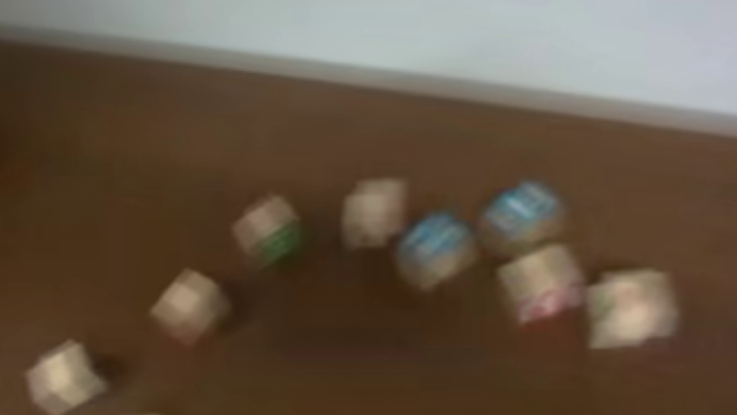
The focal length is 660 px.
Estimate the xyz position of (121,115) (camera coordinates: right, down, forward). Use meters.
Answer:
(-0.261, -0.097, 0.671)

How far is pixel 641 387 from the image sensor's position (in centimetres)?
39.7

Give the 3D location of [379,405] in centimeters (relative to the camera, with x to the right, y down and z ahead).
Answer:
(0.6, 12.8, 41.6)

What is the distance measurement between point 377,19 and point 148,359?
34.9cm

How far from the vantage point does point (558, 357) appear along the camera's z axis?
41.8cm

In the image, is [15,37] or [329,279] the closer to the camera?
[329,279]

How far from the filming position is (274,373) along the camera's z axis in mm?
443

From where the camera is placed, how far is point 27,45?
813 millimetres

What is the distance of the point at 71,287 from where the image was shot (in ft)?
1.737

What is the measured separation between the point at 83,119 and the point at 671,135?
0.554 metres

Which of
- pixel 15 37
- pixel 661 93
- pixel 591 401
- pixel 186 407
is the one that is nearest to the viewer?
pixel 591 401

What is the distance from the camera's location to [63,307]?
1.695 ft

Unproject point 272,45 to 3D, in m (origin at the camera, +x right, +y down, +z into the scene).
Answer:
(-0.100, -0.165, 0.675)

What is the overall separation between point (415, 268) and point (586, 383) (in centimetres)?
13.8

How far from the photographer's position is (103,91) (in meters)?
0.709

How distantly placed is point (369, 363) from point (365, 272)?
0.075 meters

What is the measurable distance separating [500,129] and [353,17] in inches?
6.66

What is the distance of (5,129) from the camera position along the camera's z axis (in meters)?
0.699

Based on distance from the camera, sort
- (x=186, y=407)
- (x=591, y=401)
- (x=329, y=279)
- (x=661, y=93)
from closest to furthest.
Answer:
(x=591, y=401) < (x=186, y=407) < (x=329, y=279) < (x=661, y=93)

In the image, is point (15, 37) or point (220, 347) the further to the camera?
point (15, 37)

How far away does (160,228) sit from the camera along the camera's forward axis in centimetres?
55.4

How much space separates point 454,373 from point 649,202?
186 millimetres
